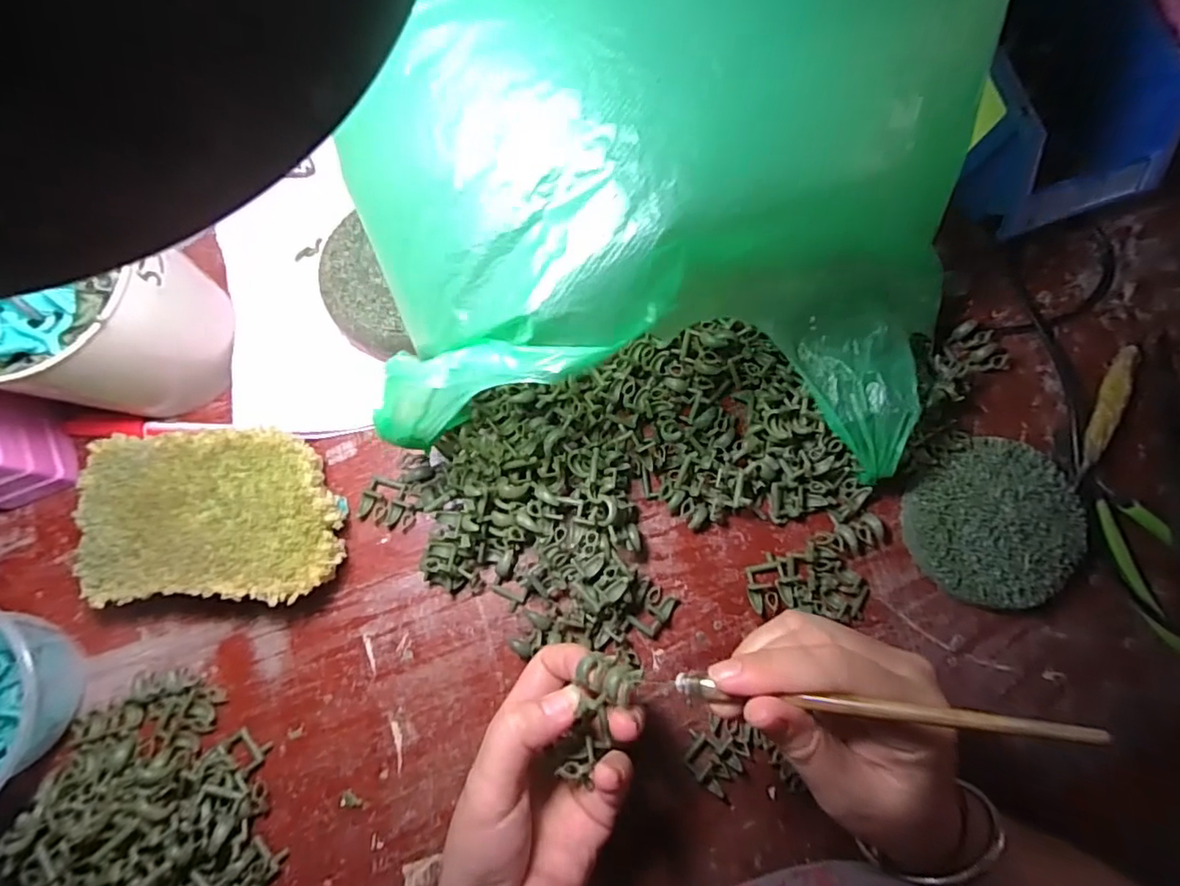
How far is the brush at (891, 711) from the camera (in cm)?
21.4
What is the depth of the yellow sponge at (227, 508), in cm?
33.9
